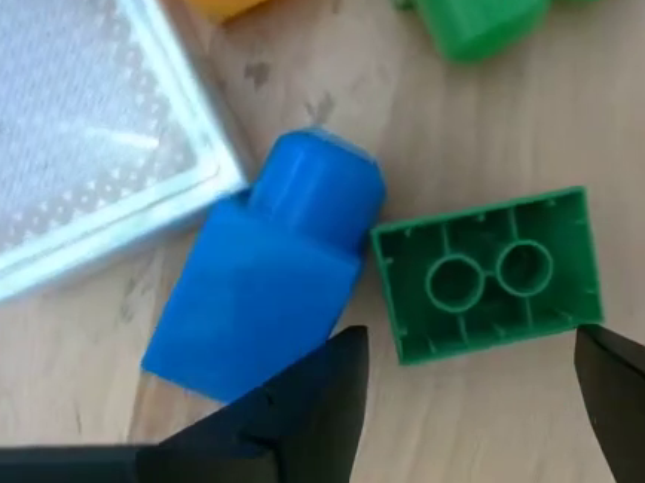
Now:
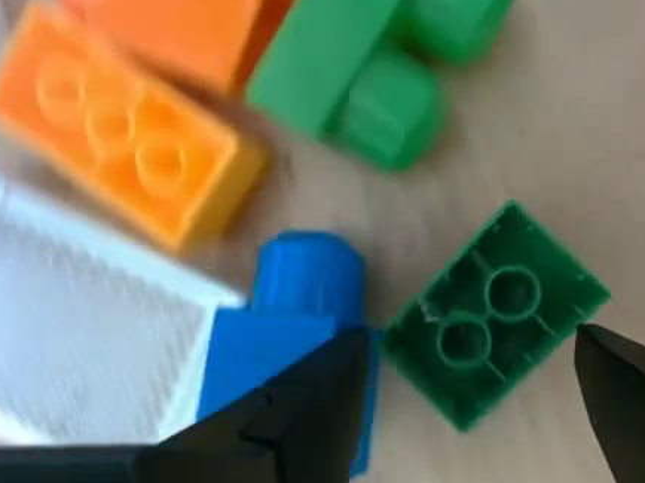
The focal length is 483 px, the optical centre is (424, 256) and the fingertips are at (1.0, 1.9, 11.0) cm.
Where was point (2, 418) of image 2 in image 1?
out of view
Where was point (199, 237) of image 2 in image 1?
[203, 5]
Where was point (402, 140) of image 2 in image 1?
[488, 27]
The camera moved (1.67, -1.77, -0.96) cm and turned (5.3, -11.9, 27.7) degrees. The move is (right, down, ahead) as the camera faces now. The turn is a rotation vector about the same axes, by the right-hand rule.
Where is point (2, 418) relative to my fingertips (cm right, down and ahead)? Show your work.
Match in image 1: out of view, so can't triangulate
Depth by eye ≈ 12.7 cm
Right of the camera ≈ -11.3 cm
Down from the camera ≈ 4.3 cm
From the fingertips = (right, down, depth) - fingertips = (-11.3, 4.3, 12.7) - (1.0, 1.9, 11.0) = (-12.3, 2.4, 1.7) cm
Between the fingers? no
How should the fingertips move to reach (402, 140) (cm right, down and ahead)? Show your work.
Match in image 1: (488, 27)
Lens distortion: small
Corrected for the turn = (488, 27) rotated by (-5.3, 11.9, -27.7) degrees = (481, 46)
Disparity in y = 46 - 140 = -94 px
Pixels from centre = 46 - 256 = -210 px
Depth = (focal length × move down - pixels from centre × move ahead) / disparity = (483 × (-1.77) - (-210) × (-0.96)) / (-94) = (-854.91 - 201.6) / (-94) = -1056.51 / (-94) = 11.2 cm
Right of the camera = (x - centre x) × depth / focal length = (402 - 424) × 11.2 / 483 = -0.5 cm
Down from the camera = (y - centre y) × depth / focal length = (140 - 256) × 11.2 / 483 = -2.7 cm
From the fingertips = (right, down, depth) - fingertips = (-0.5, -2.7, 11.2) - (1.0, 1.9, 11.0) = (-1.5, -4.6, 0.2) cm
Between the fingers? no
